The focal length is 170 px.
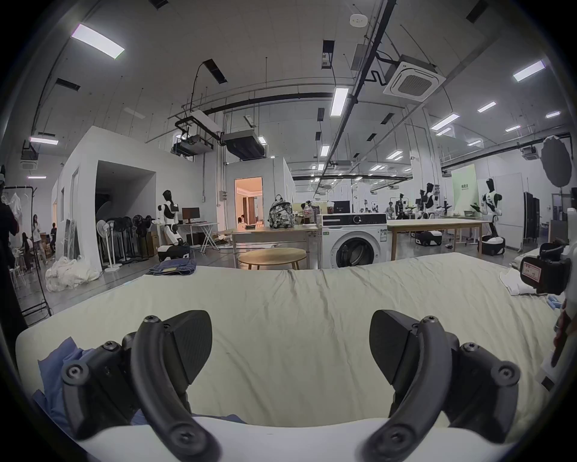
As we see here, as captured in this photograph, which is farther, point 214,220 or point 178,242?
point 214,220

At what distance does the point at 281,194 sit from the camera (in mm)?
6323

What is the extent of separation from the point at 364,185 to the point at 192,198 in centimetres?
727.4

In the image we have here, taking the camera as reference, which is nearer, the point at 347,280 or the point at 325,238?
the point at 347,280

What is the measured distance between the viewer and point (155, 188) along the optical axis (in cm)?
374.8

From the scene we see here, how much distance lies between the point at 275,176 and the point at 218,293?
20.151ft

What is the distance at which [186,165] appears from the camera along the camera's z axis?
5.11 meters

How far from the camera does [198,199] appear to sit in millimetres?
5727

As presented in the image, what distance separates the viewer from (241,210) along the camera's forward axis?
22.875 ft

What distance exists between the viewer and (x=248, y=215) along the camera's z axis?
6.95 m

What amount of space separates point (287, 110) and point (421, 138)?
217.73 inches

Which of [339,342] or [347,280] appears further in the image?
[347,280]

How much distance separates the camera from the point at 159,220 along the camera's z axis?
290.9 centimetres

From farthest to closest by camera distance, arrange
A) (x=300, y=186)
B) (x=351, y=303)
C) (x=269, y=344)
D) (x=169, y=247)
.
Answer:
1. (x=300, y=186)
2. (x=169, y=247)
3. (x=351, y=303)
4. (x=269, y=344)

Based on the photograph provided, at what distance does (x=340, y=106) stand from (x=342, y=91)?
64.5cm

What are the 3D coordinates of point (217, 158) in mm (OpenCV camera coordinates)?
(-2668, -2706, 5673)

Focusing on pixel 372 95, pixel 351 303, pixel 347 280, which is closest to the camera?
pixel 351 303

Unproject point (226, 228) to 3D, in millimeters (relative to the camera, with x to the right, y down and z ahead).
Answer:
(-2427, -132, 6432)

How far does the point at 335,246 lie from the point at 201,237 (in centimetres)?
491.2

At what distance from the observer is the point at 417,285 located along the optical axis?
528mm

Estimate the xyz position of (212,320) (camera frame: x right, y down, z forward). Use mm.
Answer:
(-219, 255, 415)

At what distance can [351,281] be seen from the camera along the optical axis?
667 mm

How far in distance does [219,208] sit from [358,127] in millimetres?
7504
